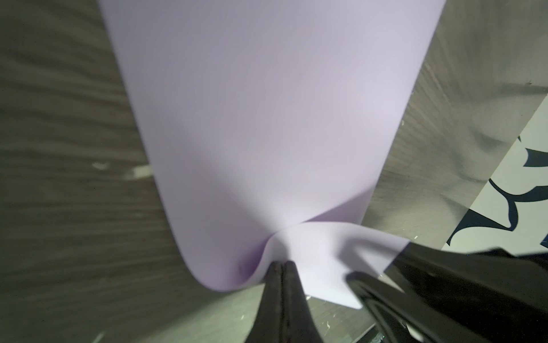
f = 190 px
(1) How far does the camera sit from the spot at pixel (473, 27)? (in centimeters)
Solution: From where the picture was taken, the spot at pixel (473, 27) is about 10.8 centimetres away.
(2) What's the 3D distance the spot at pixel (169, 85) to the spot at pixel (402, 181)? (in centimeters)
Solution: A string stretched from the spot at pixel (169, 85) to the spot at pixel (402, 181) would measure 15.8 centimetres.
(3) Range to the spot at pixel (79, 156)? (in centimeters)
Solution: The depth of the spot at pixel (79, 156) is 3.9 centimetres.
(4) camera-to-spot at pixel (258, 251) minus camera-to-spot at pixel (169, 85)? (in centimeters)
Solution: Relative to the camera, the spot at pixel (258, 251) is deeper than the spot at pixel (169, 85) by 4.0 centimetres.
